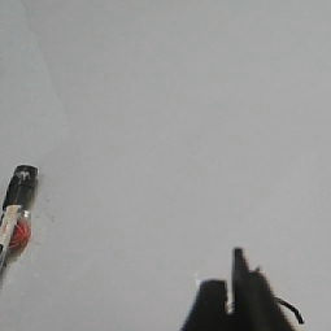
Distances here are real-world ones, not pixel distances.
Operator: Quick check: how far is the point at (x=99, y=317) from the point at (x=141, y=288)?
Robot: Approx. 4.5 cm
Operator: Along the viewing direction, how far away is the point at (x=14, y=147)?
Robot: Approx. 71.7 cm
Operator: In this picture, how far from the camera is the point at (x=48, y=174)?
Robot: Approx. 67.1 cm
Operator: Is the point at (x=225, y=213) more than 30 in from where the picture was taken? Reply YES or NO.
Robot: NO
